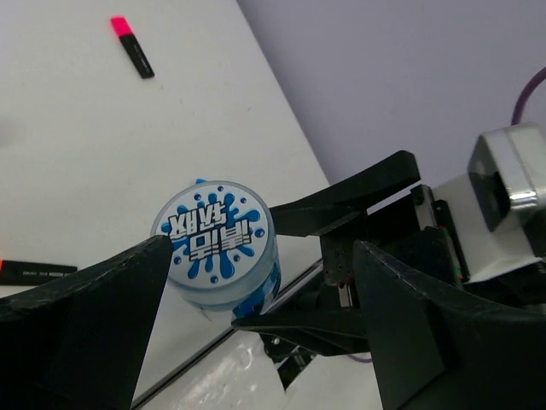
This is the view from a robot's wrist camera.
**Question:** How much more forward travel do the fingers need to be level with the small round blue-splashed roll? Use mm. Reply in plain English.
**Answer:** Looks like 22 mm.

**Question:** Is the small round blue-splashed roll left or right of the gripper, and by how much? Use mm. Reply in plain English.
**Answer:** Approximately 23 mm left.

